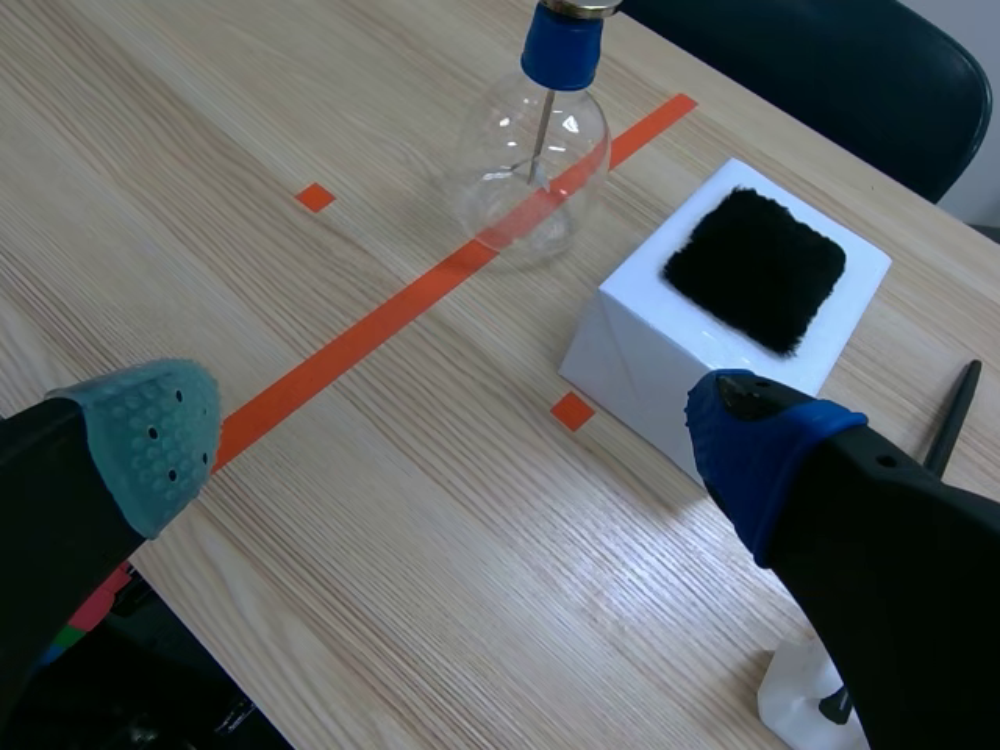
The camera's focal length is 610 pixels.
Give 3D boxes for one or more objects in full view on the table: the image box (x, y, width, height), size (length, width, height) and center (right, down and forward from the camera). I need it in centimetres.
1. white box: [559, 159, 332, 322], [15.3, 11.0, 8.3], [12.5, -3.1, 34.6] cm

